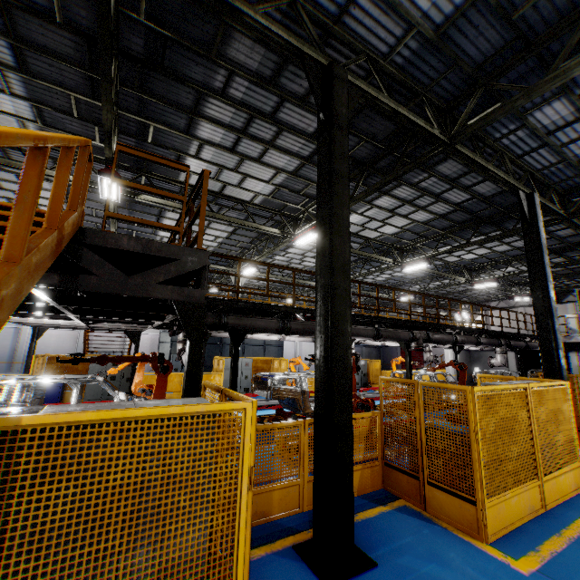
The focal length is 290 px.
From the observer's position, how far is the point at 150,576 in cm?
226

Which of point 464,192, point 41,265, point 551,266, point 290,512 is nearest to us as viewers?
point 41,265

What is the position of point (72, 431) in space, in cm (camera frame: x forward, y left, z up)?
(217, 162, -106)

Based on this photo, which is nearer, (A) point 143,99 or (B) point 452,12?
(B) point 452,12

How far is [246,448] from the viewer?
109 inches

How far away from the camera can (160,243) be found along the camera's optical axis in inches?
161

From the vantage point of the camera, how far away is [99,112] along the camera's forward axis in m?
8.22

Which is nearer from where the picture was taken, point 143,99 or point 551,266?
point 143,99

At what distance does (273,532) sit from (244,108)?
9.34 m

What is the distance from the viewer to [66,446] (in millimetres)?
2135

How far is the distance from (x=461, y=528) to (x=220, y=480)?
4.10 m

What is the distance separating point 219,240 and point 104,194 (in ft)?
26.7

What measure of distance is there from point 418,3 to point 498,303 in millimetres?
35783

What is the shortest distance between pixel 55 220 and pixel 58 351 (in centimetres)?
3118

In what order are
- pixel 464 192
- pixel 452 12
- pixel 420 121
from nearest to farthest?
pixel 452 12 < pixel 420 121 < pixel 464 192

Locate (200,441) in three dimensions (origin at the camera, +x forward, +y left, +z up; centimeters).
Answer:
(269, 83, -141)

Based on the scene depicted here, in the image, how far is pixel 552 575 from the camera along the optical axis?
3.76m

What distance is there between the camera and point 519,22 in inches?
224

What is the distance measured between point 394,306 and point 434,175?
5.24 m

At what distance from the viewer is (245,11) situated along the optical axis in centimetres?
469

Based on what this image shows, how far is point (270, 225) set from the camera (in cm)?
1529

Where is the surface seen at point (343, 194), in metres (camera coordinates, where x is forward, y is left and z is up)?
(4.93, -0.92, 1.62)

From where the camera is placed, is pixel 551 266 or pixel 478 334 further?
pixel 551 266
